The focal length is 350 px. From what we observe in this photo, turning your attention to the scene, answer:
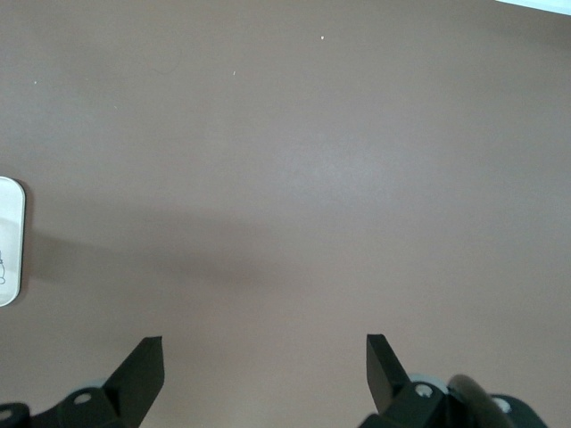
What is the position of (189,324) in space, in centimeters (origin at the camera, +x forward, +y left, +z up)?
(59.7, 17.0, -18.9)

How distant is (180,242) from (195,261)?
0.04m

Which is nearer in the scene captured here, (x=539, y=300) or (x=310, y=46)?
(x=310, y=46)

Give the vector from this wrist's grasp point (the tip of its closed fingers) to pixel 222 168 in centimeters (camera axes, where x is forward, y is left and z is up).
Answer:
(41.6, 9.8, 13.9)

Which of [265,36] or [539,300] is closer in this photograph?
[265,36]

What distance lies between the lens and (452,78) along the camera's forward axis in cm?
57.5

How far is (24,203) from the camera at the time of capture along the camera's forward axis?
1.881 ft

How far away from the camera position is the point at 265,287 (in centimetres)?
59.5

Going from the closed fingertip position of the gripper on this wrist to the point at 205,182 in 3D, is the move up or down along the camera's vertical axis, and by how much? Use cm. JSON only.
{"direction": "up", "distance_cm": 11.5}

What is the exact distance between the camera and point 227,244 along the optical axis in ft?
1.93

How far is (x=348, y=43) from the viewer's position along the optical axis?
22.39 inches

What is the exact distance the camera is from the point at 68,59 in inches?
22.15

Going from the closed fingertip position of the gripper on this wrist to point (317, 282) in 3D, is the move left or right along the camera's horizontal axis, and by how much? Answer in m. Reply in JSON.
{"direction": "right", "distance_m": 0.061}

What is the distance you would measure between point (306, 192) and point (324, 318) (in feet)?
0.73

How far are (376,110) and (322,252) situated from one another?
0.843 ft

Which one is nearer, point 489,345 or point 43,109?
point 43,109

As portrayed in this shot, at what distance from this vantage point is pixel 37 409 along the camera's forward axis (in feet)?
1.97

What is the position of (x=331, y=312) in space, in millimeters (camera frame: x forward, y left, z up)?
(600, -76, -169)

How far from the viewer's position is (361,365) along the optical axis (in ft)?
1.99

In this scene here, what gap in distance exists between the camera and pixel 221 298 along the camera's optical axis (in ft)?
1.95

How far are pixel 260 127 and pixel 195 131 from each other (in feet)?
0.36

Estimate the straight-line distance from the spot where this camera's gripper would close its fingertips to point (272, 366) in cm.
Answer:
48.7

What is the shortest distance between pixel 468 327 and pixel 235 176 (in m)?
0.49

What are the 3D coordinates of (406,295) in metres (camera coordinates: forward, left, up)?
(0.600, -0.207, -0.140)

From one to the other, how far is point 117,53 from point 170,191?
243 mm
